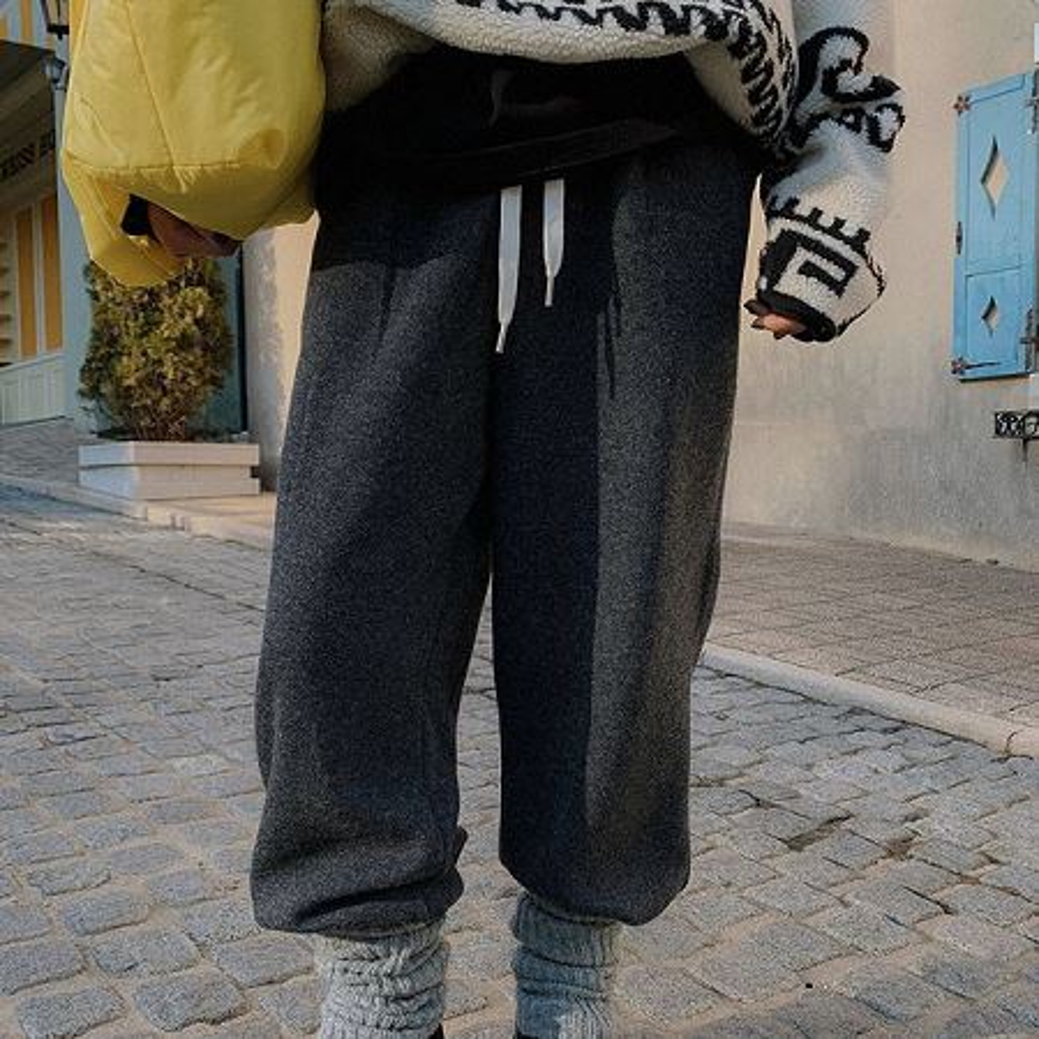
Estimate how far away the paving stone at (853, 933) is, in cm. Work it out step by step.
Opposite edges: (816, 914), (904, 943)
Actual span: about 15.7 cm
Apparent span = sqrt((904 - 816)^2 + (943 - 914)^2) = 93 px
Focal length: about 1180 px
Depth = focal length * actual span / apparent span = 1180 * 15.7 / 93 = 199.2 cm
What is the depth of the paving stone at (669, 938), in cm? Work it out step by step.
Opposite edges: (631, 954), (696, 926)
Actual span: about 11.5 cm
Apparent span = sqrt((696 - 631)^2 + (954 - 926)^2) = 71 px
Depth = focal length * actual span / apparent span = 1180 * 11.5 / 71 = 191.1 cm
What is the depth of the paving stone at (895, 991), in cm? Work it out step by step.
Opposite edges: (849, 967), (932, 1006)
Actual span: about 13.8 cm
Apparent span = sqrt((932 - 849)^2 + (1006 - 967)^2) = 92 px
Depth = focal length * actual span / apparent span = 1180 * 13.8 / 92 = 177.0 cm
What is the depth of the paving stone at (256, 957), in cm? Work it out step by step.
Opposite edges: (217, 966), (310, 949)
Actual span: about 14.6 cm
Apparent span = sqrt((310 - 217)^2 + (966 - 949)^2) = 95 px
Depth = focal length * actual span / apparent span = 1180 * 14.6 / 95 = 181.3 cm
